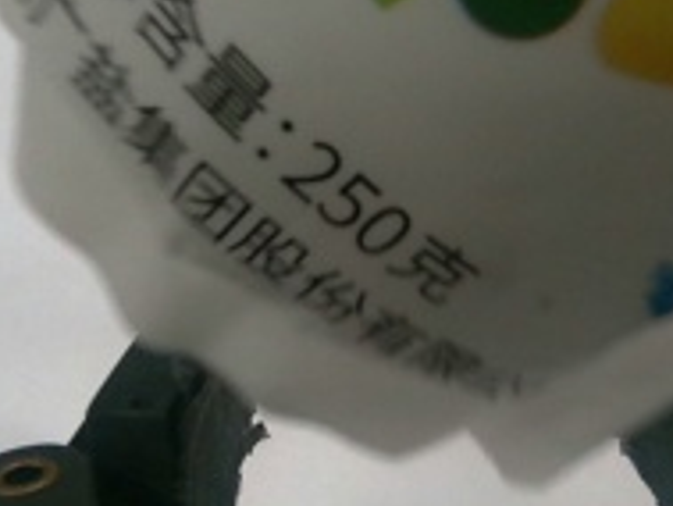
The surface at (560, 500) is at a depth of 15.4 centimeters.
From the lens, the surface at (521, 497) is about 15.4 centimeters away.
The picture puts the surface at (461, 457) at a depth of 16.1 centimeters.
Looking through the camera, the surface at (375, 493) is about 15.3 centimeters away.
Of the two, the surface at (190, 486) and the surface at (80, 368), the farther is the surface at (80, 368).
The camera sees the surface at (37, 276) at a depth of 19.7 centimeters.
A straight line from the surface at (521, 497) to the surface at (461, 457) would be 1.5 centimeters long.
